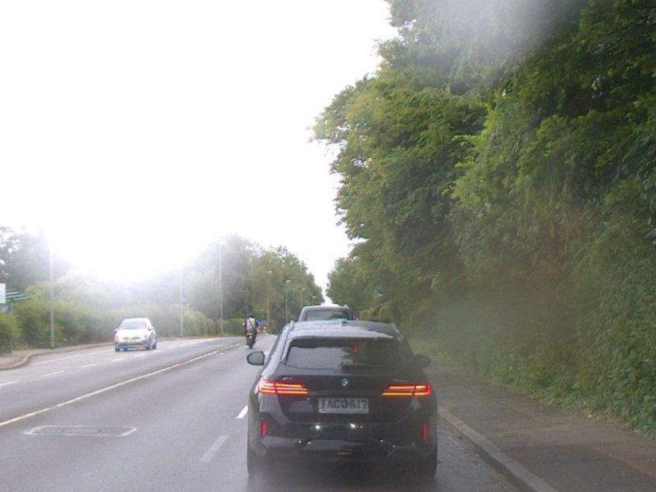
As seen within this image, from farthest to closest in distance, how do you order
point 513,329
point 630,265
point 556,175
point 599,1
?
point 513,329 → point 630,265 → point 556,175 → point 599,1

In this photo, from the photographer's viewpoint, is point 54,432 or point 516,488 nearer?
point 516,488

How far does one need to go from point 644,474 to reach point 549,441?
374 centimetres

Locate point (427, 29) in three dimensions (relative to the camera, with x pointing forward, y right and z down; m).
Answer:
(17.58, 1.35, -2.79)

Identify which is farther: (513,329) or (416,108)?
(416,108)

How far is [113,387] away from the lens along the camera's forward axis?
2788cm

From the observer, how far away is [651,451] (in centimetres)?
1370

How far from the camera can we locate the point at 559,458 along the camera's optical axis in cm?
1359

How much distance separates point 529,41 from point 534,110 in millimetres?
1430

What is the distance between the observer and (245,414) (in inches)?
455

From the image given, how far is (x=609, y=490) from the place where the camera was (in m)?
10.9

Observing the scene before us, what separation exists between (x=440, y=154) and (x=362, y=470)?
1958cm

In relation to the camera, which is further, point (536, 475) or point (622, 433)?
point (622, 433)

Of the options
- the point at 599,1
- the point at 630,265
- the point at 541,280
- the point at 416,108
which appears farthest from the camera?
the point at 416,108

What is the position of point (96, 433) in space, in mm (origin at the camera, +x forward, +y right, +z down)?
(17051, -3088, 2379)

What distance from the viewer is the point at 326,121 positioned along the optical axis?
6012cm

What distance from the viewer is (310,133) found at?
192 feet

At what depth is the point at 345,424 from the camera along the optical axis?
1155 cm

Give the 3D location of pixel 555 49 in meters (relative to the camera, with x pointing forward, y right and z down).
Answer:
(13.55, 2.39, -1.96)

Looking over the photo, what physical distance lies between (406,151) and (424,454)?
19.4 metres

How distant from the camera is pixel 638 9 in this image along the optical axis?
43.5ft

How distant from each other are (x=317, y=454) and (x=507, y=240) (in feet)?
41.2

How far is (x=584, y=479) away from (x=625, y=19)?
422 cm
